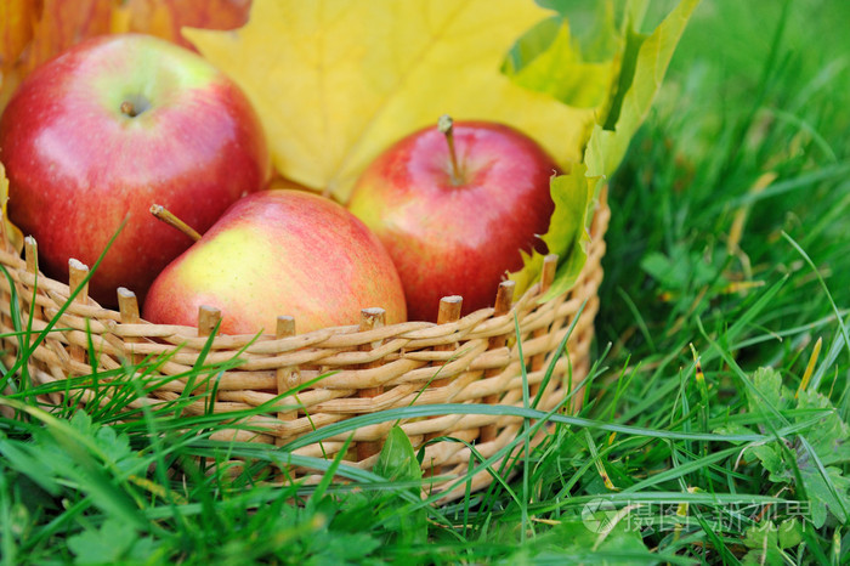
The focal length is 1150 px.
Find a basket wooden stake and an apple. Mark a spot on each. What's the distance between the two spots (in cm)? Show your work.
Basket wooden stake: at (496, 344), depth ≈ 34.4 cm
Apple: at (278, 267), depth ≈ 33.9 cm
Gap across the image ≈ 6.8 cm
Depth gap = 34.4 - 33.9 = 0.5 cm
Distance = √(gap across the image² + depth gap²) = √(6.8² + 0.5²) = 6.8 cm
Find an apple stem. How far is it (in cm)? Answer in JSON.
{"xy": [449, 140], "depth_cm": 38.3}
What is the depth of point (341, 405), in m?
0.323
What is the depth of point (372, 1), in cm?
42.2
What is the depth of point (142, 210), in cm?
36.0
